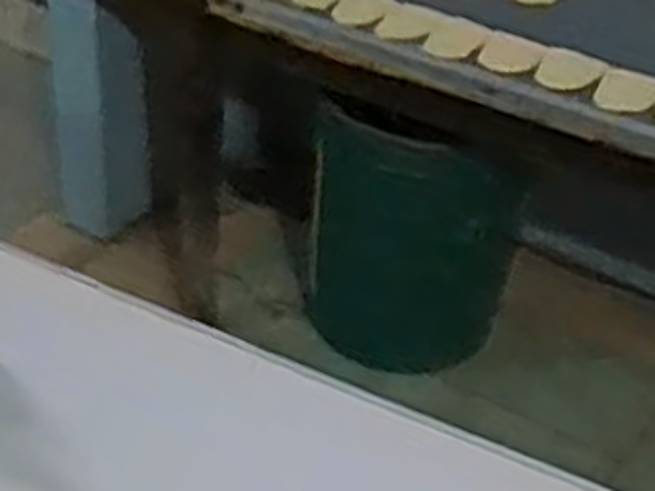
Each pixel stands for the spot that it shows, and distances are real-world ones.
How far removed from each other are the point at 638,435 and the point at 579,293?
0.30 meters

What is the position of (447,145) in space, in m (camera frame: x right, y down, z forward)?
(0.224, -0.189, 2.209)

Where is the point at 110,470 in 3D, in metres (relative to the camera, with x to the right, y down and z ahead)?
(-0.179, 0.186, 0.880)

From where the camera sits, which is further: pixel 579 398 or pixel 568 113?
pixel 579 398

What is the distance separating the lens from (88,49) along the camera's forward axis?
230.7 centimetres

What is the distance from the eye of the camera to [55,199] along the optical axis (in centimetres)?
255.6

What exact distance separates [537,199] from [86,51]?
0.97m

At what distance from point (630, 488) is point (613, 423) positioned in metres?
0.13

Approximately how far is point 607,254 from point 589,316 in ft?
0.41

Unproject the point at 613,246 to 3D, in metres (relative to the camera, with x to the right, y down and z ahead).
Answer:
(0.542, 0.009, 2.232)

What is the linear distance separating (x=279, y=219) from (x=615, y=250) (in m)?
0.65

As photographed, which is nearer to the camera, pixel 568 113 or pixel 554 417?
pixel 568 113

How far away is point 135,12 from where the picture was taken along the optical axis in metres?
2.13

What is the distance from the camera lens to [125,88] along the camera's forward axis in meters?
2.40

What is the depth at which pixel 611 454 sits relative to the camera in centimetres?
219.2

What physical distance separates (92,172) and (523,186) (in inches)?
37.43

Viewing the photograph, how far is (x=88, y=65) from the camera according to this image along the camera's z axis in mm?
2329

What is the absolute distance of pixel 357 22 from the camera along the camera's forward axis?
1.65m

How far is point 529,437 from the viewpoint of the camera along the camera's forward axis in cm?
228.5

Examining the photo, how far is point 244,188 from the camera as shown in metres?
2.26
